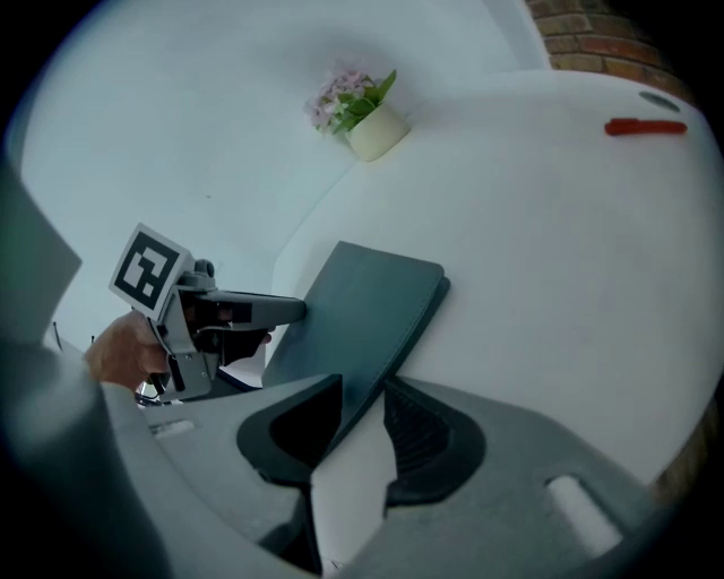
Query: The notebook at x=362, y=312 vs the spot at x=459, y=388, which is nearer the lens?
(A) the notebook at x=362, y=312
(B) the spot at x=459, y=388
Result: B
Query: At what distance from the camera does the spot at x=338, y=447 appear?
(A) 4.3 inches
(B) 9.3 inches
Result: A
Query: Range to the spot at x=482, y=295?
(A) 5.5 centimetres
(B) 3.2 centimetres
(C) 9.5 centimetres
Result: C
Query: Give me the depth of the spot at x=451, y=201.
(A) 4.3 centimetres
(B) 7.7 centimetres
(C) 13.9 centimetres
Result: C
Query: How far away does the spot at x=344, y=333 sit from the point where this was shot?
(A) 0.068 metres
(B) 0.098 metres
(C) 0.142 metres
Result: C
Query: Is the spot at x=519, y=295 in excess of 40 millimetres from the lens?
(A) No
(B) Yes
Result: B
